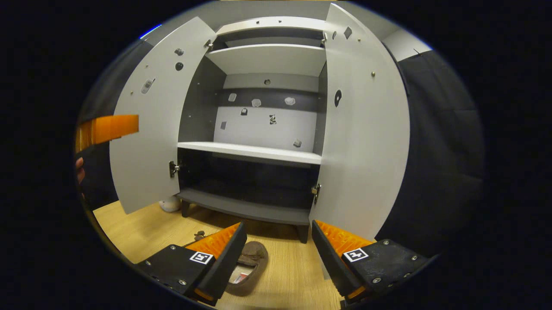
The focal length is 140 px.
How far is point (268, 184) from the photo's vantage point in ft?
2.140

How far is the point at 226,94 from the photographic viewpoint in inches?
25.76

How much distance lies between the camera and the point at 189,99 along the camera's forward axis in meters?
0.424

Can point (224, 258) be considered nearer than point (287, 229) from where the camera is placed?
Yes

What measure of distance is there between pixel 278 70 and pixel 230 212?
73.1 cm

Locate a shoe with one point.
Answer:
(254,265)

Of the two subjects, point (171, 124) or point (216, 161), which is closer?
point (171, 124)

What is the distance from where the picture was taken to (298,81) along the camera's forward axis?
620 millimetres

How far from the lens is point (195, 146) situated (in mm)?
400

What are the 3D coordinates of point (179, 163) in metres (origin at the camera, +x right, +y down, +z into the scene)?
(-0.383, 0.023, 0.447)

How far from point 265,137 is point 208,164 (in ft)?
1.114

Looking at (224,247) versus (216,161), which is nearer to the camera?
(224,247)

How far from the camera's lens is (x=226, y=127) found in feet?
2.285

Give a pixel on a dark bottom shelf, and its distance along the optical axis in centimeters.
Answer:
[241, 209], 41.1 centimeters

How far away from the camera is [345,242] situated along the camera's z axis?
0.086 metres

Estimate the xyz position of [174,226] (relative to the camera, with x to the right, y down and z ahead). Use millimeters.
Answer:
(-413, 315, 379)

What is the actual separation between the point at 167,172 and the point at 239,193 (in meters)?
0.301

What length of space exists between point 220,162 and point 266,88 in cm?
49.2

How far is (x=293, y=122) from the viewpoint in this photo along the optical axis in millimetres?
678
